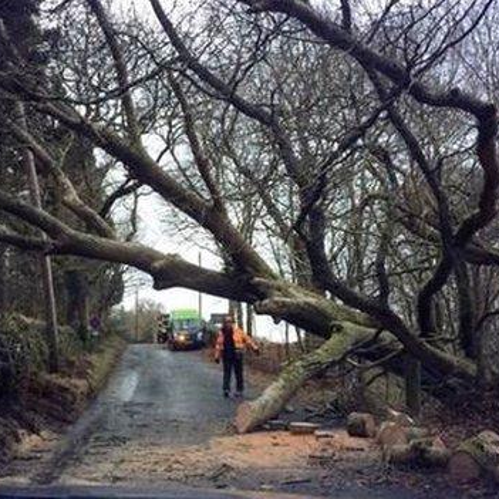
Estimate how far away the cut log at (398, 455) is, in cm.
1146.9
